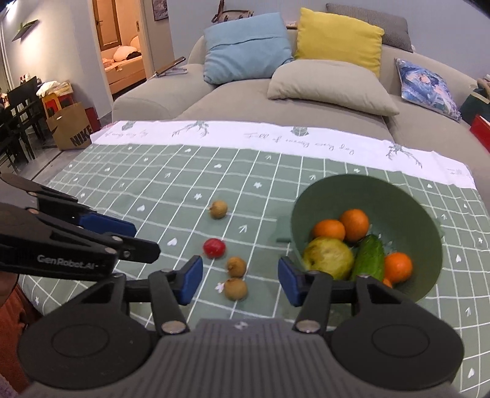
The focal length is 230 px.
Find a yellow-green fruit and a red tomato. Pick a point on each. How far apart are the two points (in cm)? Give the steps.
Yellow-green fruit: at (328, 256), depth ≈ 22.6 cm
Red tomato: at (213, 247), depth ≈ 29.5 cm
Difference in the image plane ≈ 12.7 cm
Depth difference = 29.5 - 22.6 = 6.9 cm
Distance = sqrt(difference in the image plane^2 + depth difference^2) = sqrt(12.7^2 + 6.9^2) = 14.5 cm
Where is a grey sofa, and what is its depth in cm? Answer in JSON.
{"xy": [245, 101], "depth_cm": 72.7}
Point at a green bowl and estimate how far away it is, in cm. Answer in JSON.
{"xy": [407, 196], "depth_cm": 25.5}
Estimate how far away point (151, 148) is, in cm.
55.2
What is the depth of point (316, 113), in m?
0.63
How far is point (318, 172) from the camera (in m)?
0.43
